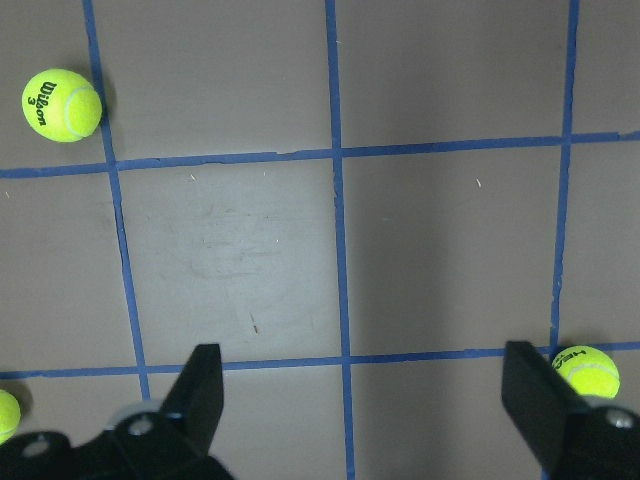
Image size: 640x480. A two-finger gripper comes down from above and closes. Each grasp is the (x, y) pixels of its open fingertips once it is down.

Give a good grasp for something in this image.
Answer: [[65, 58], [67, 151]]

